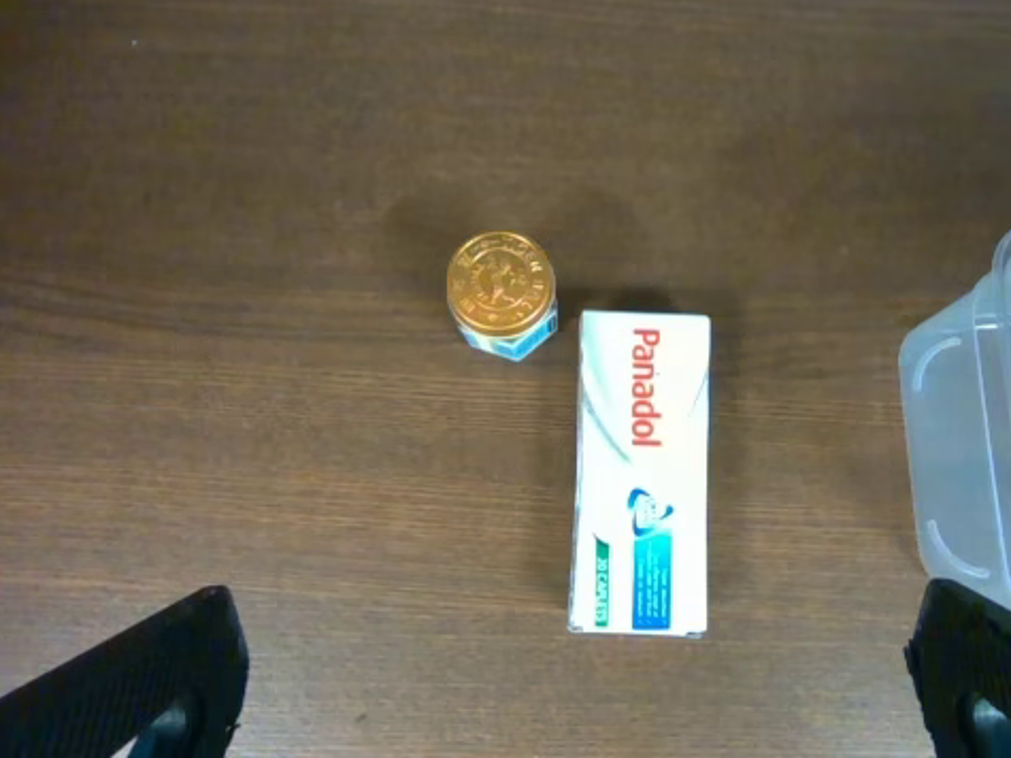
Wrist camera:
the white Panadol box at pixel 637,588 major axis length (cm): 12.0
